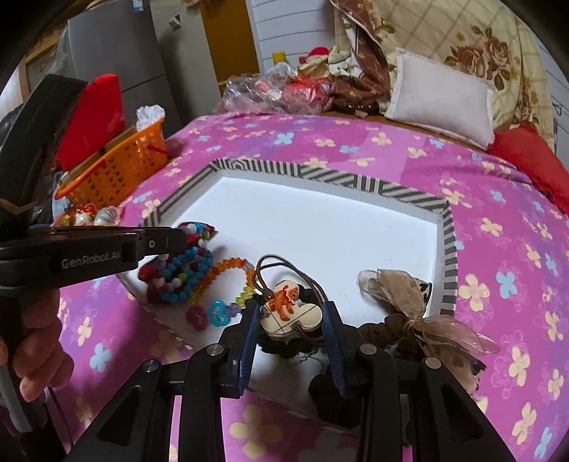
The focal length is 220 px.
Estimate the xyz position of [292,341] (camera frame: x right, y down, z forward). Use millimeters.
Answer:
(4, 56, 131)

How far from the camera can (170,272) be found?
0.602ft

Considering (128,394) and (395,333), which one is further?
(395,333)

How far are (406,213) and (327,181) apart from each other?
100mm

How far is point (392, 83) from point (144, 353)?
3.190 ft

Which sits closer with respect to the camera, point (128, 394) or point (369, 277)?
point (128, 394)

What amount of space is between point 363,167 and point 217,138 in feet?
1.349

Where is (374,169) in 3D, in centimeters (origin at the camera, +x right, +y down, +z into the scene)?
(12.6, -11.8, 28.0)

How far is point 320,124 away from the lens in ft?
1.559

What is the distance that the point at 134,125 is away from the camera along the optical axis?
0.356 meters

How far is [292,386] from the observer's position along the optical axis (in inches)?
5.26

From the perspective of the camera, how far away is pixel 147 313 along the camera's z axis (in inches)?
7.48

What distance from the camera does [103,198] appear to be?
13.35 inches

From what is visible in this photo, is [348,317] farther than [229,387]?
Yes

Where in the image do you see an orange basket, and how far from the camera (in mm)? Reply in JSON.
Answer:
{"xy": [117, 171], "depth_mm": 352}

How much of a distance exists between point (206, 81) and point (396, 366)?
5.290 ft

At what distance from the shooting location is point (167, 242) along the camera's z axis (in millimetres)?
139

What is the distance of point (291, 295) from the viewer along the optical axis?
0.423 feet

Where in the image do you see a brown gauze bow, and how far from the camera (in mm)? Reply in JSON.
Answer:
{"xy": [401, 295], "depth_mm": 129}
